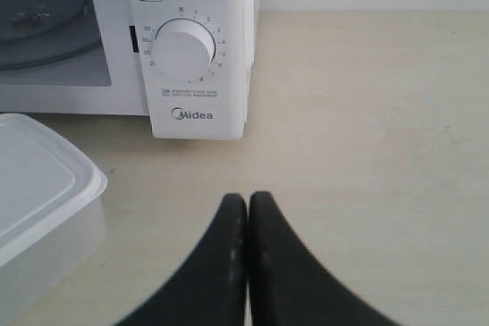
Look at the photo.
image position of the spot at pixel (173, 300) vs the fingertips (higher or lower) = Lower.
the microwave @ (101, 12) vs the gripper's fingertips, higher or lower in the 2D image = Higher.
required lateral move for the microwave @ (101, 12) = Left.
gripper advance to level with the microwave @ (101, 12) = 26.3 centimeters.
